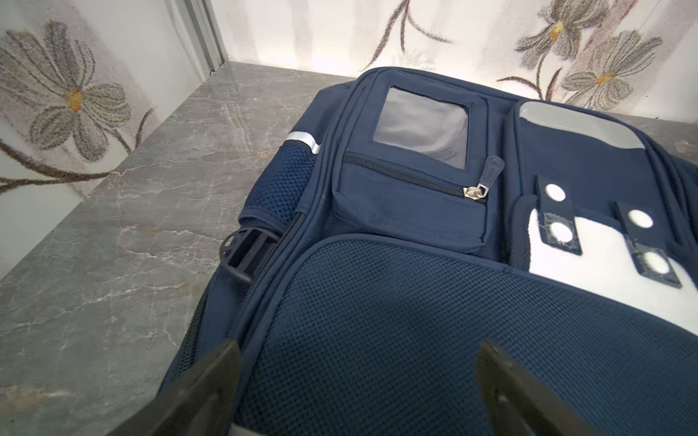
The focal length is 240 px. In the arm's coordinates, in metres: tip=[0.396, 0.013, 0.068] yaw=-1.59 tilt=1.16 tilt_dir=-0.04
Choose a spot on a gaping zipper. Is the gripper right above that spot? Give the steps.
Gaping zipper: at (476, 193)
Spot straight below the gripper: (345, 378)
Gap right in the picture ~ 0.095 m
Gap up in the picture ~ 0.108 m
Picture right, in the arm's axes = (cos(yaw), sin(yaw)) = (cos(-1.59), sin(-1.59)) = (-0.019, -1.000)
Picture up, in the arm's axes = (-sin(yaw), cos(yaw)) = (1.000, -0.019)
Move = gap right * picture right + gap up * picture up = 0.095 * (-0.019, -1.000) + 0.108 * (1.000, -0.019) = (0.106, -0.097) m
Goal = tip + move = (0.396, 0.013) + (0.106, -0.097) = (0.502, -0.084) m
Distance to move = sqrt(0.106**2 + (-0.097)**2) = 0.144 m
Lined up (within 0.02 m)? 0.144 >= 0.02, so no
